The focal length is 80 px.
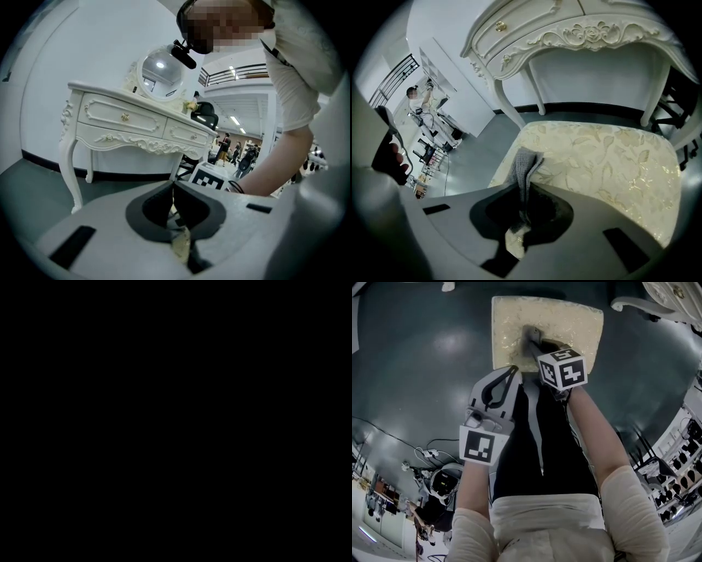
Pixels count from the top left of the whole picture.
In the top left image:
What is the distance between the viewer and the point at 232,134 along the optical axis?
547.0 cm

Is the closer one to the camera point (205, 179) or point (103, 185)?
point (205, 179)

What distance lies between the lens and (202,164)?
163 millimetres

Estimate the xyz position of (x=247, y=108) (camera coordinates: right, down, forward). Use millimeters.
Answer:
(3076, -1384, 2733)

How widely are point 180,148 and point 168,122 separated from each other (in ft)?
0.602

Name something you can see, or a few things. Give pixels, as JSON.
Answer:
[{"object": "round mirror", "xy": [159, 67]}]

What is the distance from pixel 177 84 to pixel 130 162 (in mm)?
1015

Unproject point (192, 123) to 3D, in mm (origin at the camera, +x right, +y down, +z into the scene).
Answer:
(108, -109, 500)

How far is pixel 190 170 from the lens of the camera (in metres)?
1.284

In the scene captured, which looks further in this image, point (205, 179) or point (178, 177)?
point (178, 177)

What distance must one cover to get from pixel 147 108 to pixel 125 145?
0.640 feet

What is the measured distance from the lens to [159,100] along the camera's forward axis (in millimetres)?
748

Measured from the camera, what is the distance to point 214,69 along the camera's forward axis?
8.770ft

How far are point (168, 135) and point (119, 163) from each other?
2.091 ft

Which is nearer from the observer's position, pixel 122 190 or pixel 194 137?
pixel 194 137

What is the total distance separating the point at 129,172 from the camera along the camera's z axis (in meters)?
0.806

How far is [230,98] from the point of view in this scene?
7.852 feet

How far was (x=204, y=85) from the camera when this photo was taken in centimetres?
304.5
